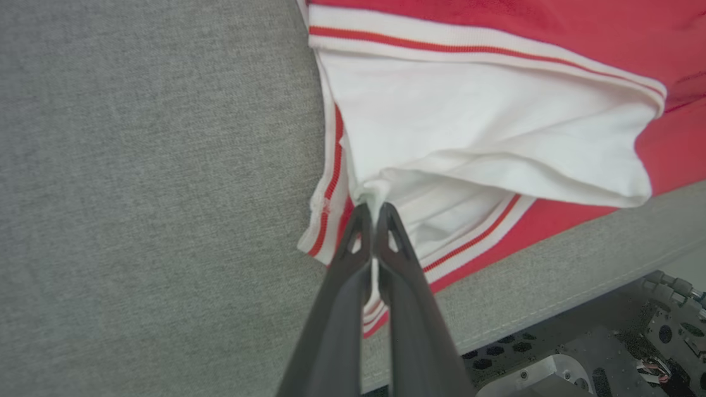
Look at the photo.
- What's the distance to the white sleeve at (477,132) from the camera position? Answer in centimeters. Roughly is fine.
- About 14 cm.
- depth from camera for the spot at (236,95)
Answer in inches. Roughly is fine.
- Around 5 in.
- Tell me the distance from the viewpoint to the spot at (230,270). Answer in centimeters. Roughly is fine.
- About 14 cm.
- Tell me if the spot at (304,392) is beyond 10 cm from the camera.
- no
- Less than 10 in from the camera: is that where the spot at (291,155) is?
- yes
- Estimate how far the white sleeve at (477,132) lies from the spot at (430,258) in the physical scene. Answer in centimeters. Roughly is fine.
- Best guess: 6 cm.
